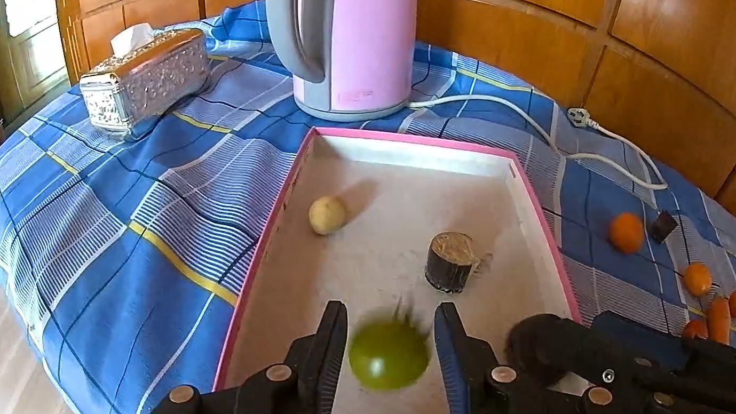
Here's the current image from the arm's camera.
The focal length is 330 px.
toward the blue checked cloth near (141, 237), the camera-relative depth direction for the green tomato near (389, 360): farther
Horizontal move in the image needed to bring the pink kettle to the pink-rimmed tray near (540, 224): right.
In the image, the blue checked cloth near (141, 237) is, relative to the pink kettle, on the left.
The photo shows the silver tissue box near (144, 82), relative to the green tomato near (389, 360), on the left.
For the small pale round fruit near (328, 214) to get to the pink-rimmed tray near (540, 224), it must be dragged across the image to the right.
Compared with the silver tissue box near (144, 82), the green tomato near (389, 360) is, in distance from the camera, closer.
